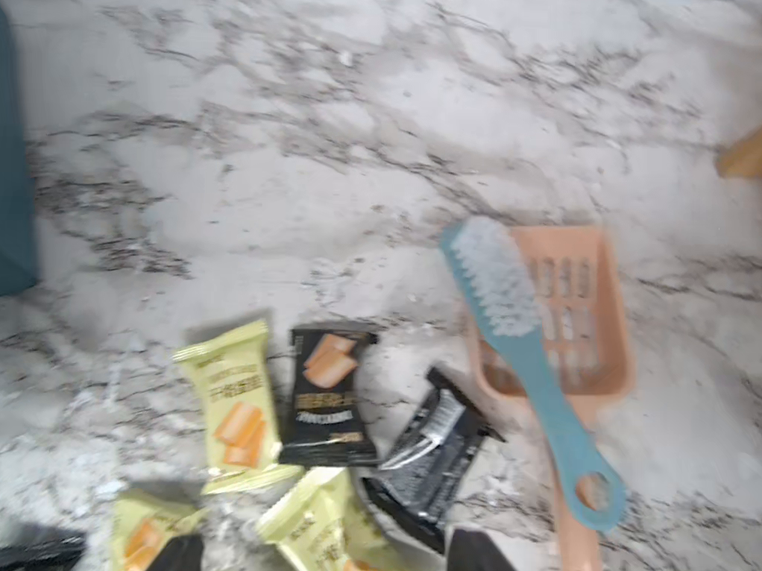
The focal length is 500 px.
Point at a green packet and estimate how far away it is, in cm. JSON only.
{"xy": [321, 529], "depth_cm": 25.8}
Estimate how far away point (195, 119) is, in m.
0.352
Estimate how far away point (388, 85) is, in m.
0.358
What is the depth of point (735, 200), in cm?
32.6
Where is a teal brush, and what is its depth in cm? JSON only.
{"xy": [481, 250], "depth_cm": 28.1}
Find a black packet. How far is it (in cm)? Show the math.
Position in the image: (411, 488)
Opposite edges: (398, 525), (472, 402)
Size in the image = sqrt((472 - 398)^2 + (525 - 402)^2) = 144 px
True size ≈ 7.1 cm
Depth = focal length * true size / size in the image = 500 * 7.1 / 144 = 24.7 cm
